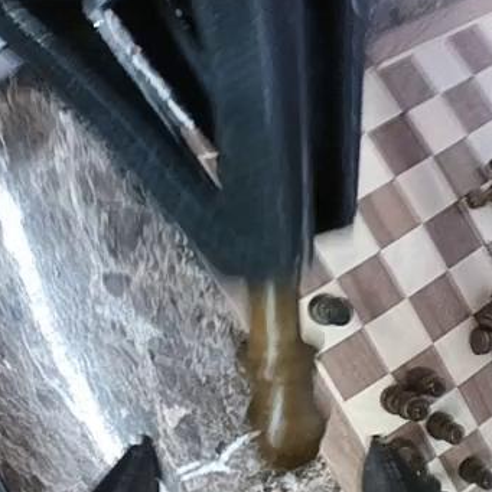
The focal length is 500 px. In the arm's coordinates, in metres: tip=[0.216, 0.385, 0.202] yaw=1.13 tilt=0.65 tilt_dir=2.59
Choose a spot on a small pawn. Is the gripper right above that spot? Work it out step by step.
Small pawn: pixel (422, 381)
Going straight down, the gripper lands at: (234, 370)
Offset right in the picture ~ 0.099 m
Offset up in the picture ~ -0.006 m
Picture right, in the arm's axes = (cos(yaw), sin(yaw)) = (cos(1.13), sin(1.13)) = (0.427, 0.904)
Picture up, in the arm's axes = (-sin(yaw), cos(yaw)) = (-0.904, 0.427)
Move = offset right * picture right + offset up * picture up = 0.099 * (0.427, 0.904) + (-0.006) * (-0.904, 0.427) = (0.048, 0.087) m
Goal = tip + move = (0.216, 0.385) + (0.048, 0.087) = (0.264, 0.472) m
Length of the move = sqrt(0.048**2 + 0.087**2) = 0.099 m
Lined up (within 0.02 m)? 0.099 >= 0.02, so no
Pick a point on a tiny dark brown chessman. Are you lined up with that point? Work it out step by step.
Tiny dark brown chessman: pixel (472, 469)
Going straight down, the gripper lands at: (234, 370)
Offset right in the picture ~ 0.133 m
Offset up in the picture ~ -0.062 m
Picture right, in the arm's axes = (cos(yaw), sin(yaw)) = (cos(1.13), sin(1.13)) = (0.427, 0.904)
Picture up, in the arm's axes = (-sin(yaw), cos(yaw)) = (-0.904, 0.427)
Move = offset right * picture right + offset up * picture up = 0.133 * (0.427, 0.904) + (-0.062) * (-0.904, 0.427) = (0.113, 0.094) m
Goal = tip + move = (0.216, 0.385) + (0.113, 0.094) = (0.329, 0.479) m
Length of the move = sqrt(0.113**2 + 0.094**2) = 0.147 m
Lined up (within 0.02 m)? 0.147 >= 0.02, so no
